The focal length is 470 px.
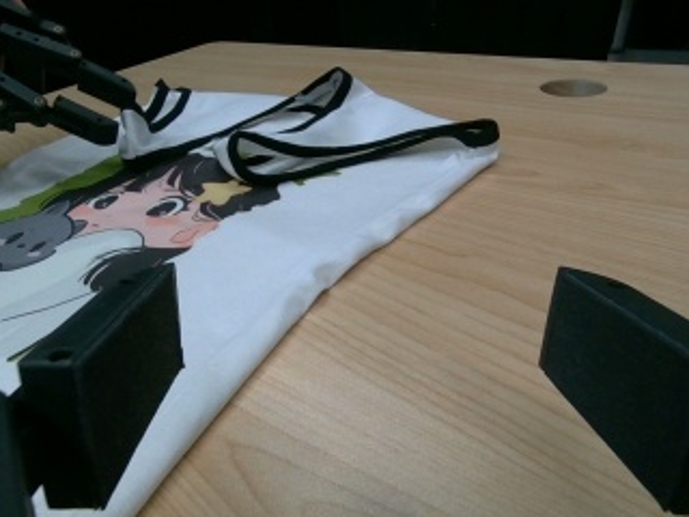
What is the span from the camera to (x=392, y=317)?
0.19 meters

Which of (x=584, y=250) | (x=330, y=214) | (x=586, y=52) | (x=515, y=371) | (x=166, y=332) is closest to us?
(x=166, y=332)

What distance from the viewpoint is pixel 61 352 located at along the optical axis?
0.06m

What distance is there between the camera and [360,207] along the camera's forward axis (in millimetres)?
256

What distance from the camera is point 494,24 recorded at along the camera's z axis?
1.93 meters

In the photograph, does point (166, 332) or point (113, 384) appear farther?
point (166, 332)

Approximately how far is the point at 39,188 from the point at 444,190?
274 mm

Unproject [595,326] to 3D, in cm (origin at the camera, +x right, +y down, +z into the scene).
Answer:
(4.5, 1.2, 8.7)

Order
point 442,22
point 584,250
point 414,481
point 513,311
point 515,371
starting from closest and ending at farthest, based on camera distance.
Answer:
1. point 414,481
2. point 515,371
3. point 513,311
4. point 584,250
5. point 442,22

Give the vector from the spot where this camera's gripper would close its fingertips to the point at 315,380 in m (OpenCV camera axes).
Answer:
(-0.013, 0.037, 0.053)

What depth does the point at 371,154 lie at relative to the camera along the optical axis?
0.30 meters

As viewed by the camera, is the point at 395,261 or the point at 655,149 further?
the point at 655,149

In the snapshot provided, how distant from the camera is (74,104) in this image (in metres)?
0.29

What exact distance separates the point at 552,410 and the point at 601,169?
179 mm

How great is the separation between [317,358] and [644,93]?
1.141 feet

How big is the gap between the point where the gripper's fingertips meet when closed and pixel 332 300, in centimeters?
8.9

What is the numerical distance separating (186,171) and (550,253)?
0.23m

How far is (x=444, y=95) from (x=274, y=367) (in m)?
0.32

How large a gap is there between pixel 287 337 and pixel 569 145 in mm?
229

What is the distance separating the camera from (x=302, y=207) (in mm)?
262

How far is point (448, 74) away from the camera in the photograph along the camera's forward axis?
45.7cm

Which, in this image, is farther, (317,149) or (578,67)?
(578,67)

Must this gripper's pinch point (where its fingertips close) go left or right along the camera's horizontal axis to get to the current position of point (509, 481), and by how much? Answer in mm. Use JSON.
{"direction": "right", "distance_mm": 43}

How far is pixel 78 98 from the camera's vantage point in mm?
526

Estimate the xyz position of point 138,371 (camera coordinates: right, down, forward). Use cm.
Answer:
(-3.6, 2.0, 7.9)

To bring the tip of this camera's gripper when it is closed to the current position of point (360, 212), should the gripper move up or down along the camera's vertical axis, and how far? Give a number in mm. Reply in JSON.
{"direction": "up", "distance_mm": 31}

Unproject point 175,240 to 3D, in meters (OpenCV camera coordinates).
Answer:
(-0.089, -0.010, 0.242)
